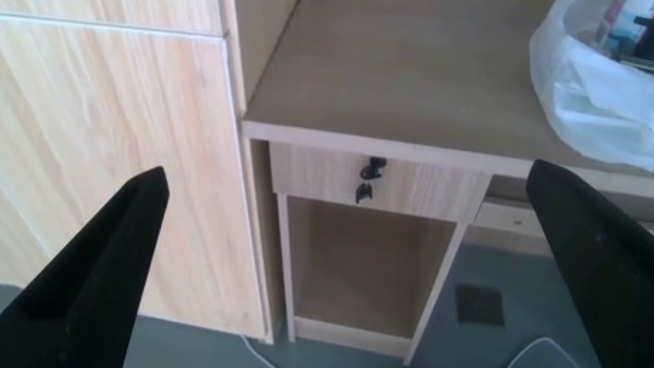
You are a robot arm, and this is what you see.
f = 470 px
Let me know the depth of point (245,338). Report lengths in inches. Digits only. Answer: 37.2
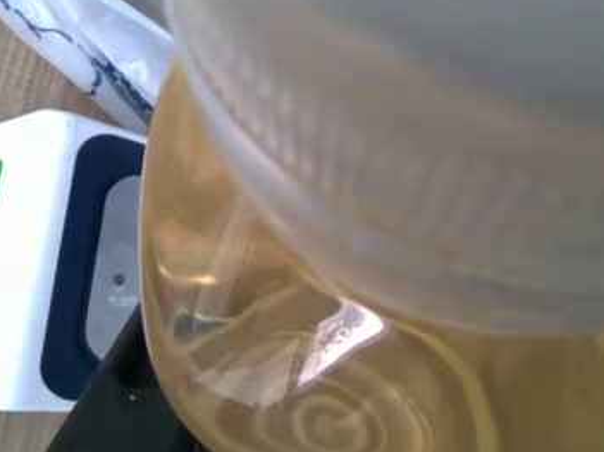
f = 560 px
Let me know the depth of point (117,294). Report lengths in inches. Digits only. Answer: 7.6
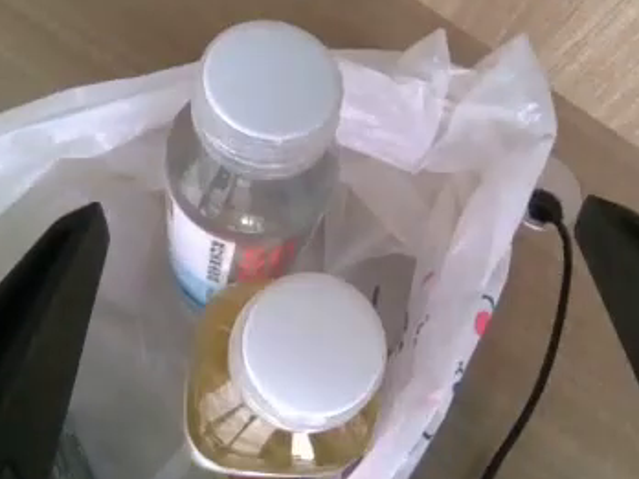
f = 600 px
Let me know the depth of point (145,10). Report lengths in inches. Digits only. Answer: 12.8
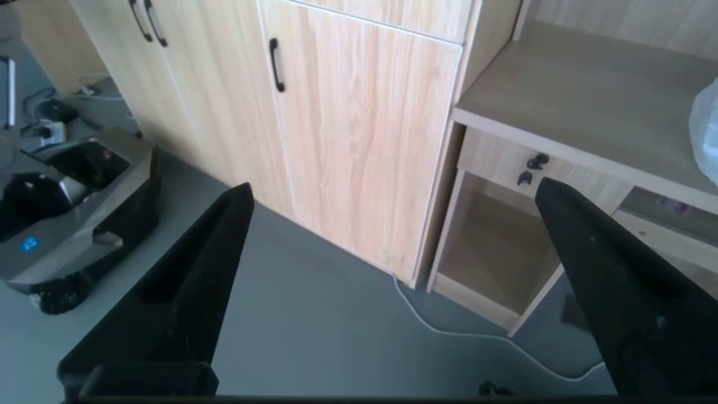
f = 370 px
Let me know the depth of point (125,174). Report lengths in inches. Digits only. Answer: 40.2
